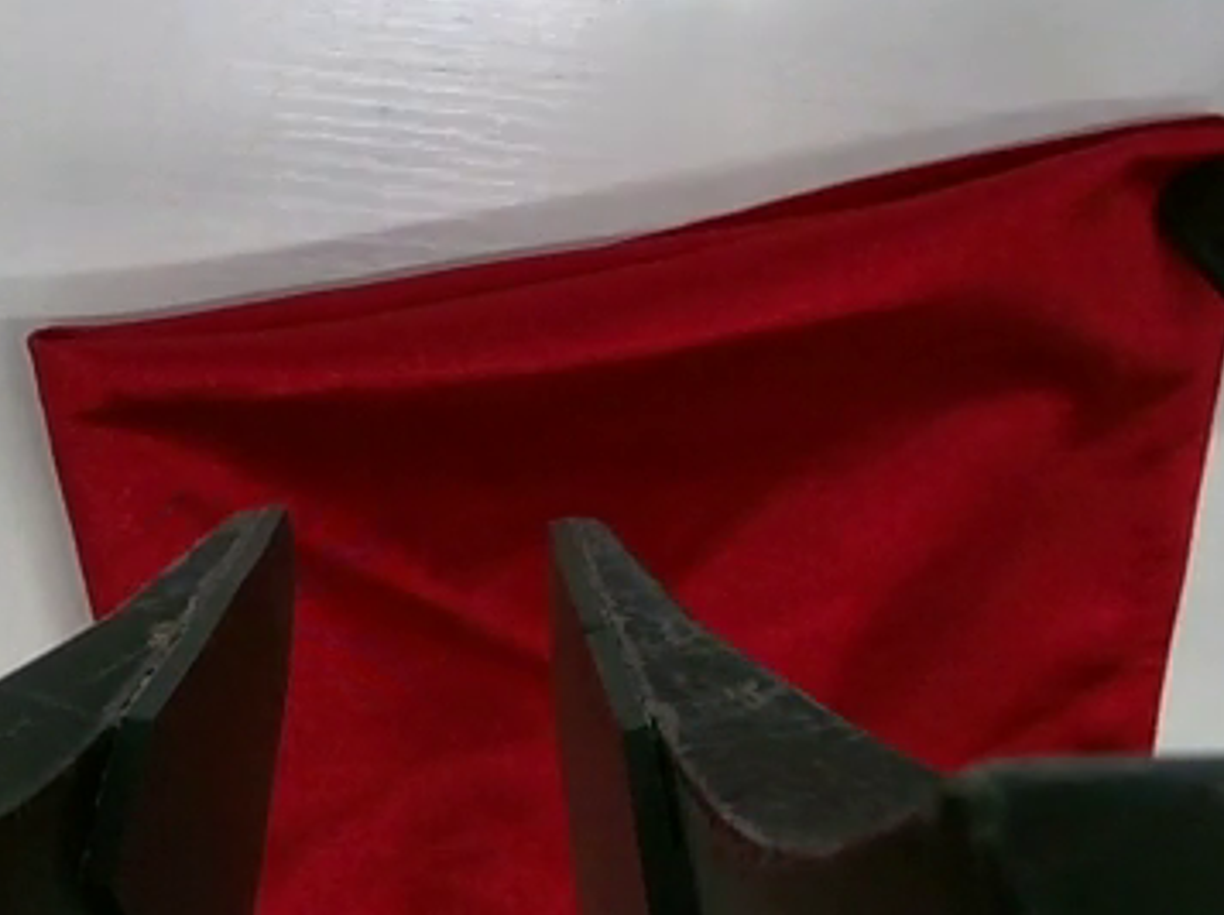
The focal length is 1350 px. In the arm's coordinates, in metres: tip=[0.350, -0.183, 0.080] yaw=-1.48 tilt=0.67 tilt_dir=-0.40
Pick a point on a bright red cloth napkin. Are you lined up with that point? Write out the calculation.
Bright red cloth napkin: at (889, 416)
Spot straight below the gripper: (273, 368)
Offset right in the image ≈ 0.120 m
Offset up in the image ≈ -0.024 m
Image right, in the arm's axes = (cos(yaw), sin(yaw)) = (cos(-1.48), sin(-1.48)) = (0.091, -0.996)
Image up, in the arm's axes = (-sin(yaw), cos(yaw)) = (0.996, 0.091)
Move = offset right × image right + offset up × image up = 0.120 × (0.091, -0.996) + (-0.024) × (0.996, 0.091) = (-0.013, -0.122) m
Goal = tip + move = (0.350, -0.183) + (-0.013, -0.122) = (0.337, -0.305) m
Distance to move = √((-0.013)² + (-0.122)²) = 0.123 m
Lined up (within 0.02 m)? 0.123 ≥ 0.02, so no
